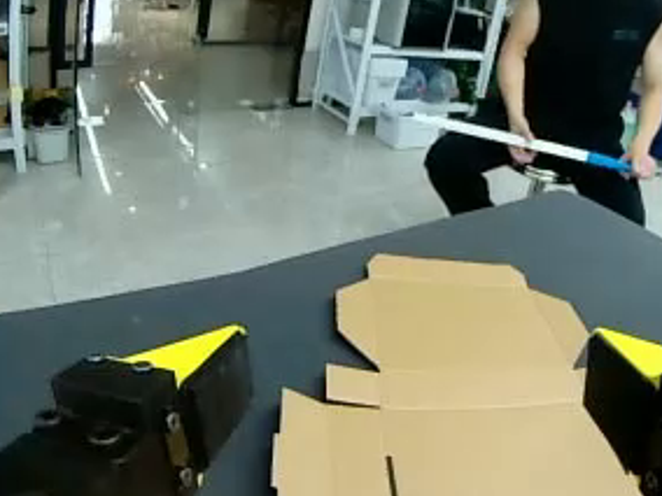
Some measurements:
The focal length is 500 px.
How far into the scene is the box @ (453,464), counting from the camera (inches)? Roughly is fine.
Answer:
Approx. 13 in
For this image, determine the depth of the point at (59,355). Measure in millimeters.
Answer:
Approx. 371 mm
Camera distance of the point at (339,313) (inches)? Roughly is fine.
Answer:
Approx. 19 in
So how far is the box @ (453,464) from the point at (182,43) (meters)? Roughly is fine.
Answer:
Approx. 4.86 m
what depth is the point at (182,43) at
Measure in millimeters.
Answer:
Approx. 4412 mm
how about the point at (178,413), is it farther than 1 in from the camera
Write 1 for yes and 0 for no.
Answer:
1
